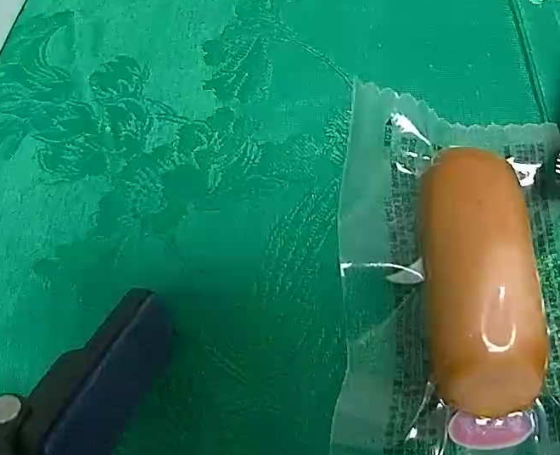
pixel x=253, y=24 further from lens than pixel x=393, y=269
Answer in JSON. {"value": true}
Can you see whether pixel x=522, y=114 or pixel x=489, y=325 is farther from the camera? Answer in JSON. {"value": "pixel x=522, y=114"}
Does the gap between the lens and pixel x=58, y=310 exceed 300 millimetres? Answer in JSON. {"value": false}
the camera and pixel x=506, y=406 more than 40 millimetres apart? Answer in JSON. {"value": true}
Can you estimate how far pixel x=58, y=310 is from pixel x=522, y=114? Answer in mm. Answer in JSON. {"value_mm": 136}
